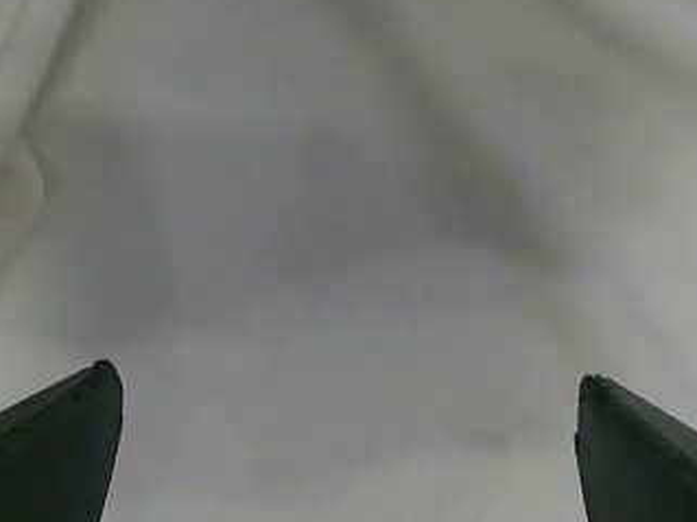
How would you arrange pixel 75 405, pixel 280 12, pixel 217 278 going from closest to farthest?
pixel 75 405 < pixel 280 12 < pixel 217 278

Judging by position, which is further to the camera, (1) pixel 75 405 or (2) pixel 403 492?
(2) pixel 403 492

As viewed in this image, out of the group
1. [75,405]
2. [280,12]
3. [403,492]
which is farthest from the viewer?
[403,492]

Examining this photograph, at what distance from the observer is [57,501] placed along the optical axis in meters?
0.122

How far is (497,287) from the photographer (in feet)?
0.650

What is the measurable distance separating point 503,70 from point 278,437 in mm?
101

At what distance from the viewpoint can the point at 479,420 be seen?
8.51 inches

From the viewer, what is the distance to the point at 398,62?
0.171 meters

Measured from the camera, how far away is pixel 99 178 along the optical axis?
169 millimetres

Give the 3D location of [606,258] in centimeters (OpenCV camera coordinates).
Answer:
(6.2, -0.1, 20.2)

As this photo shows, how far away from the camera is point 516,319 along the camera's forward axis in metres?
0.203

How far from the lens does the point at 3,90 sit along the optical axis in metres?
0.158

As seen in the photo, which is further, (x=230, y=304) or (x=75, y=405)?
(x=230, y=304)

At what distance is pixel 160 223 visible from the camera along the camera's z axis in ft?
0.579

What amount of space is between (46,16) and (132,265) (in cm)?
5.2

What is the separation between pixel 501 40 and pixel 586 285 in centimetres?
6.5

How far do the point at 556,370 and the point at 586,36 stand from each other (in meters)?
0.083

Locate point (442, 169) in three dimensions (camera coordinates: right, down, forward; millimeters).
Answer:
(20, -19, 183)

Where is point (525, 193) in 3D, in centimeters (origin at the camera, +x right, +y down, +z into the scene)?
(3.9, -1.5, 19.0)

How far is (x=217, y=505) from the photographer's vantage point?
0.215 m

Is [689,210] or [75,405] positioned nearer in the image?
[75,405]
